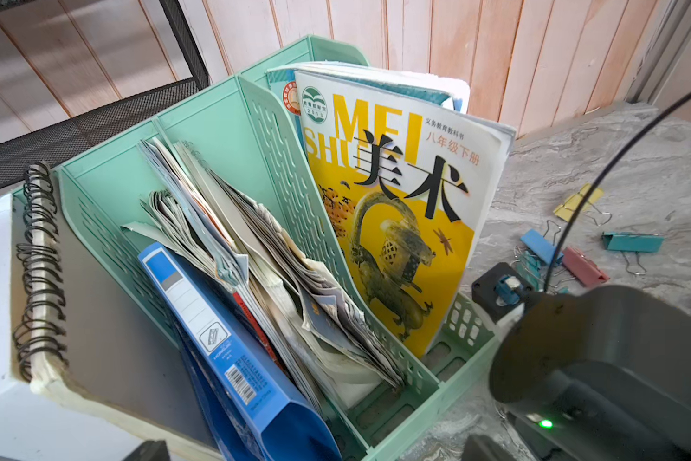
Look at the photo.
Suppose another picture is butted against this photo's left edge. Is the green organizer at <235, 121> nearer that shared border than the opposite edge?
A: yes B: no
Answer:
A
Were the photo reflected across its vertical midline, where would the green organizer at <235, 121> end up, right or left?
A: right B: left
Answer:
A
